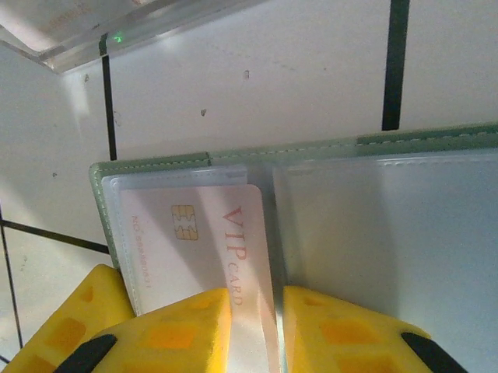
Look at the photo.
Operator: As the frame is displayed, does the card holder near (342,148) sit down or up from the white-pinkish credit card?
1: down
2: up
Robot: 2
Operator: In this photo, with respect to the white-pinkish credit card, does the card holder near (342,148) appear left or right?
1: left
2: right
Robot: 2
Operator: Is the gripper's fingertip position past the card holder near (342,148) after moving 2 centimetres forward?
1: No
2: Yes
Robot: 2
